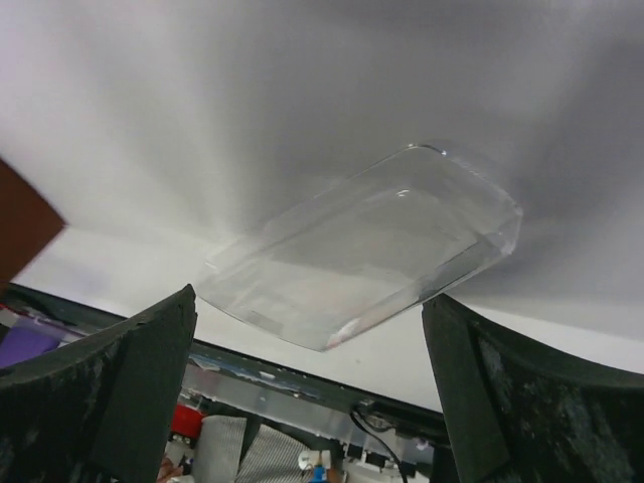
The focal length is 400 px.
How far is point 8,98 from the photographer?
12.3cm

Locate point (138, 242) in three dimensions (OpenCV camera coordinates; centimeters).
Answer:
(-9.3, -0.1, 19.6)

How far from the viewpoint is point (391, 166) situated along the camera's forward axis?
99 mm

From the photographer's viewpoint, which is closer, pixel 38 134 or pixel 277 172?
pixel 277 172

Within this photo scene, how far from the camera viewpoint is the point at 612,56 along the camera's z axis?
6.3 centimetres

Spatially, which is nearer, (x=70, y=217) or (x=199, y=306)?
(x=70, y=217)

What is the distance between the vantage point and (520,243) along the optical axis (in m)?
0.11

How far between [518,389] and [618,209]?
4.8cm

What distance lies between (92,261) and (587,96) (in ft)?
0.89

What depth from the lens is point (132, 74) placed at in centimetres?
9.8

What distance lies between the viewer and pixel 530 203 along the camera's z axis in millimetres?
96

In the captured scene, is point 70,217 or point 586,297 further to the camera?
point 70,217

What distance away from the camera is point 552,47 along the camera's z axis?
64 mm

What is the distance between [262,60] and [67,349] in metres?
0.08

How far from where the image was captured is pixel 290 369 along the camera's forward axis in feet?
1.21

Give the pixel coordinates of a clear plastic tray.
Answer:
(372, 247)

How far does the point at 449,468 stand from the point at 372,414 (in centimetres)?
8.5

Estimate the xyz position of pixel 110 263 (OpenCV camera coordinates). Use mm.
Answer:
(-132, 12, 242)
